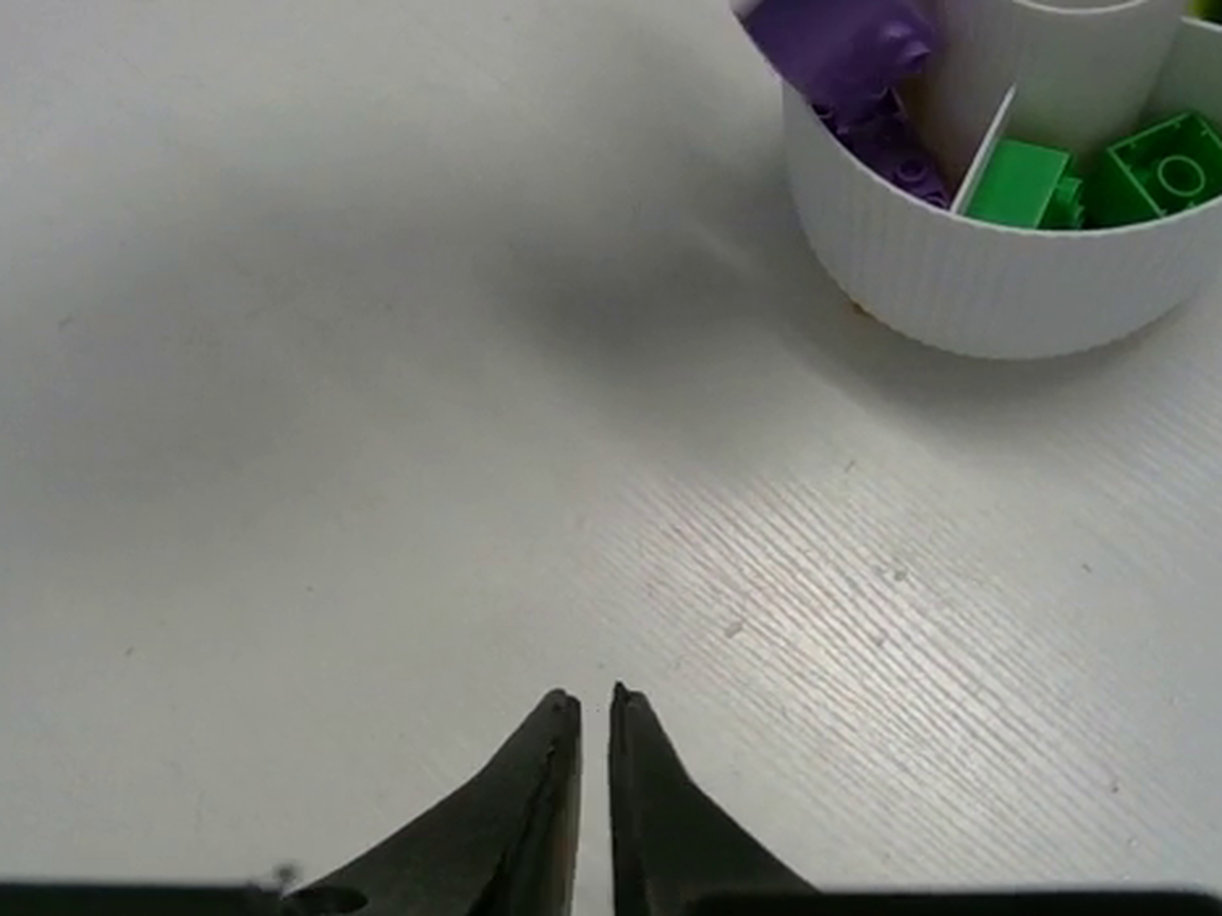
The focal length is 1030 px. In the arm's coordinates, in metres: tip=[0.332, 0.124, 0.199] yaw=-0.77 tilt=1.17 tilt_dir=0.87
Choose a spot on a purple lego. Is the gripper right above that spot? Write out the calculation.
Purple lego: at (833, 43)
Spot straight below the gripper: (707, 814)
Error right in the image: about 0.045 m
Error up in the image: about 0.183 m
Image right, in the arm's axes = (cos(yaw), sin(yaw)) = (cos(-0.77), sin(-0.77)) = (0.718, -0.696)
Image up, in the arm's axes = (-sin(yaw), cos(yaw)) = (0.696, 0.718)
Move = error right * image right + error up * image up = 0.045 * (0.718, -0.696) + 0.183 * (0.696, 0.718) = (0.160, 0.100) m
New position = tip + move = (0.332, 0.124) + (0.160, 0.100) = (0.492, 0.224) m
Distance to move = sqrt(0.160^2 + 0.100^2) = 0.189 m
Lined up (within 0.02 m)? 0.189 >= 0.02, so no
